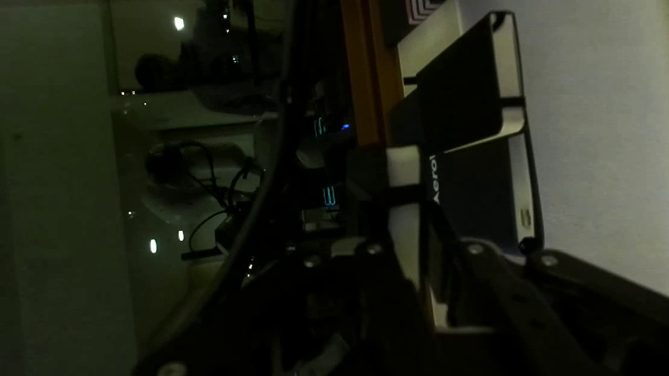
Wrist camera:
Please compute the straight-line distance between the spot at pixel <393, 176> and the gripped book near <405, 238>. In centimeters, please. Return JSON.
Answer:
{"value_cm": 2.3}
Find the distance between the spot at pixel <452, 322> and the camera. In centimeters, please. Return JSON.
Answer:
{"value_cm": 13.1}
what depth is the gripped book near <405, 238> at
In centimeters, please. Return JSON.
Answer:
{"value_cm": 16.2}
Estimate depth: the spot at pixel <386, 338>. In centimeters, please. Return JSON.
Answer:
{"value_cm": 8.6}
How much distance separates the camera from the spot at pixel <555, 289> (centimeters)? Return JSON.
Answer:
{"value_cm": 11.6}
distance from the spot at pixel <456, 307> to the spot at pixel <555, 289> (centimeters)? Return JSON.
Answer:
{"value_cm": 2.7}
camera to the spot at pixel <374, 23> distance pls
In centimeters, please. Return JSON.
Answer:
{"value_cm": 49.5}
